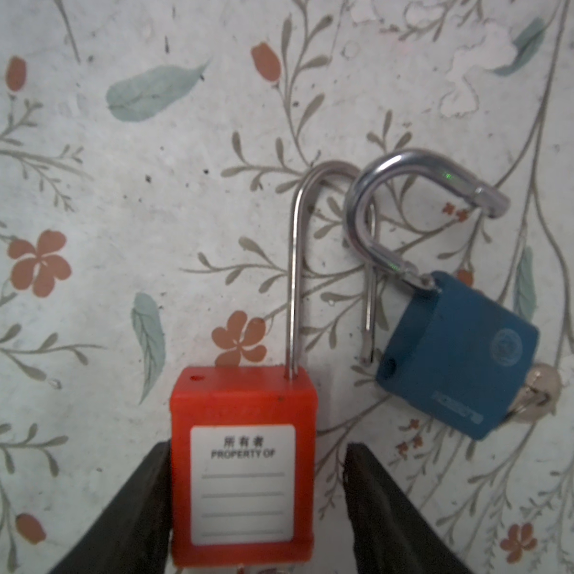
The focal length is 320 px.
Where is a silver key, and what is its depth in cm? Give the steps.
Pixel: (541, 393)
Endpoints: (524, 422), (554, 367)
Size in the image = √((554 − 524)² + (422 − 367)²) = 63 px
True size ≈ 2.0 cm
Depth = focal length × true size / size in the image = 320 × 2.0 / 63 = 10.2 cm
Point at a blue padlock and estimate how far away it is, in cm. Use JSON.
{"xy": [457, 353], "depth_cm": 9.1}
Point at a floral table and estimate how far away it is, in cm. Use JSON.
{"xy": [4, 347], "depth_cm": 9.7}
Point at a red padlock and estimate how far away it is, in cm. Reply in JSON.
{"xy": [242, 477], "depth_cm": 8.2}
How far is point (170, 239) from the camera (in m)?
0.10
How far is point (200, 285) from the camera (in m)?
0.10
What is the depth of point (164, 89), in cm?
9.3
